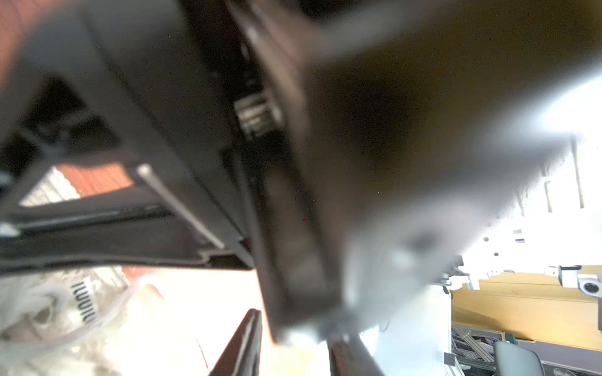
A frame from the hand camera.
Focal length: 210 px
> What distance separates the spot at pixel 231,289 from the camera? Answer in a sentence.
Looking through the camera, the spot at pixel 231,289 is about 0.205 m away.
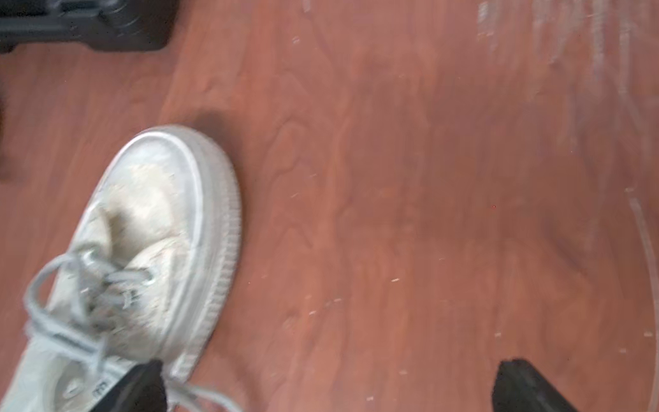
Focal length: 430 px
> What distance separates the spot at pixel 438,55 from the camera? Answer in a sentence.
Looking through the camera, the spot at pixel 438,55 is about 0.296 m away.
